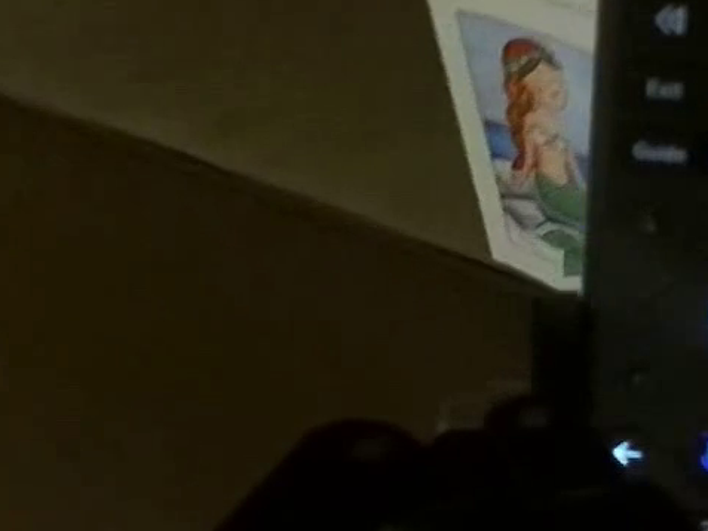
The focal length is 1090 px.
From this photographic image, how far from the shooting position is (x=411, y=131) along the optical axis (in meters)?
0.444

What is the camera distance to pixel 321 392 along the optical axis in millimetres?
525

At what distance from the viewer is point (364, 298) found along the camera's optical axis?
0.504 m

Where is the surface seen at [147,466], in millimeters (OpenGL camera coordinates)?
(-97, -97, -555)

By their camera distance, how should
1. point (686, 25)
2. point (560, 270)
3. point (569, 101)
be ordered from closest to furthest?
point (686, 25)
point (569, 101)
point (560, 270)

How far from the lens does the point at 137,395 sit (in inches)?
21.17

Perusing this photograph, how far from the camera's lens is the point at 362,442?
0.119 meters

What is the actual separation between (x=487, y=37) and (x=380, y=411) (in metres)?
0.222

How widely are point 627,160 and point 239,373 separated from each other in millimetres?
395

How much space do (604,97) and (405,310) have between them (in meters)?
0.362

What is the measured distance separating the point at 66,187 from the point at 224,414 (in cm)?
12.8

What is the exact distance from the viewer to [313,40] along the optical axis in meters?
0.425

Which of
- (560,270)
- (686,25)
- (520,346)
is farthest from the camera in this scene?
(520,346)

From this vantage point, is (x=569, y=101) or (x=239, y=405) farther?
(x=239, y=405)

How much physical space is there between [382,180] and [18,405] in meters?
0.214

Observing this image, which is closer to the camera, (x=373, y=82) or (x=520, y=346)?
(x=373, y=82)

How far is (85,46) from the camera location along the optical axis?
1.493 ft

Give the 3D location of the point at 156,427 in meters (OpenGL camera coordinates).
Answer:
(-0.091, -0.077, -0.545)

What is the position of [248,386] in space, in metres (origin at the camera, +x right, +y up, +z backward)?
(-0.048, -0.056, -0.528)

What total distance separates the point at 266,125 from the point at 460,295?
4.60 inches

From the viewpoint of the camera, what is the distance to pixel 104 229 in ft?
1.650

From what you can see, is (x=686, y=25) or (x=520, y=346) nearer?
(x=686, y=25)

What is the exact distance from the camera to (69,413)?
0.549 meters
